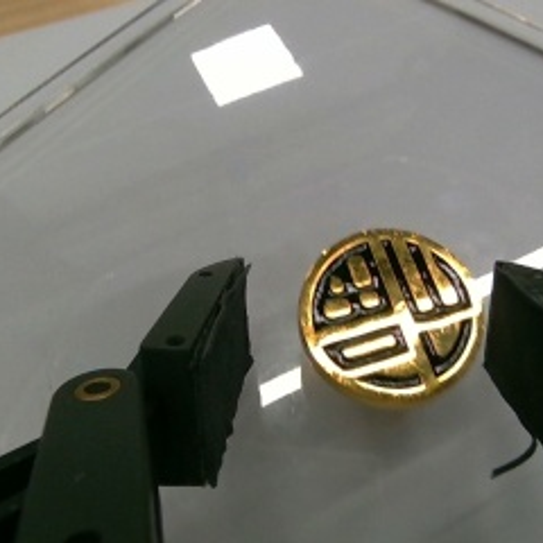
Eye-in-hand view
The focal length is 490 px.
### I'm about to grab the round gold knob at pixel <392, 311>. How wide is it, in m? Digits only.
0.032

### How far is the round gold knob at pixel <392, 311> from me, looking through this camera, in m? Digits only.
0.090

